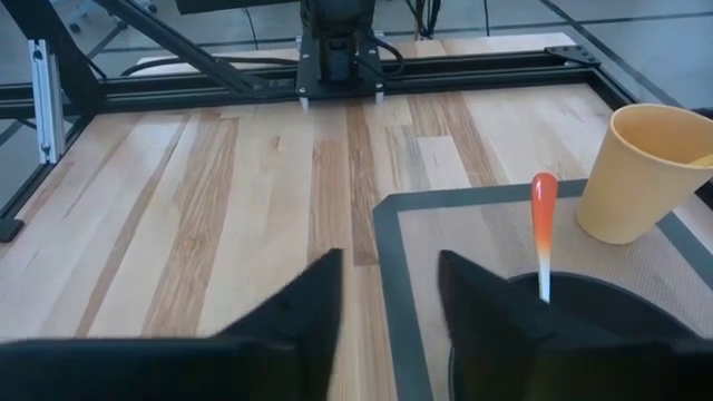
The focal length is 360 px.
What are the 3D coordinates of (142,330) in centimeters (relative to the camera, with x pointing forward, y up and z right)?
(29.3, -10.4, -17.6)

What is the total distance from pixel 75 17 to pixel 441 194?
391.8cm

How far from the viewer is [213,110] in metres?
0.515

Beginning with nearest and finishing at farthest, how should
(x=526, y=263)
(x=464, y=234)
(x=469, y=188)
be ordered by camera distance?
(x=526, y=263), (x=464, y=234), (x=469, y=188)

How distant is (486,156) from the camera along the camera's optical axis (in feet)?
1.384

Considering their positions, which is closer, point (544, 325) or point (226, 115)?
point (544, 325)

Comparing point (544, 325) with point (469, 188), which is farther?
point (469, 188)

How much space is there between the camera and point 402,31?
108.63 inches

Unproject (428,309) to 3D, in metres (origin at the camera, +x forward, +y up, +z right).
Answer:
(0.295, -0.087, 0.058)

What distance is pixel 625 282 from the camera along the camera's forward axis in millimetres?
302

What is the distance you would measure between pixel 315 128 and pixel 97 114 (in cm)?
32.9

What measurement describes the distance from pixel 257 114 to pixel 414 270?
322mm

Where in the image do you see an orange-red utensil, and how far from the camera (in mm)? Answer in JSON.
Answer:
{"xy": [544, 227], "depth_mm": 228}

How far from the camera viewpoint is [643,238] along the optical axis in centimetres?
33.1

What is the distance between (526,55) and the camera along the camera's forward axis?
0.549 m

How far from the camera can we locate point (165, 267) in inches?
13.17

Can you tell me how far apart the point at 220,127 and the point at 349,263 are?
0.283 m

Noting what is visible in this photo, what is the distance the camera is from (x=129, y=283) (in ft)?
1.065
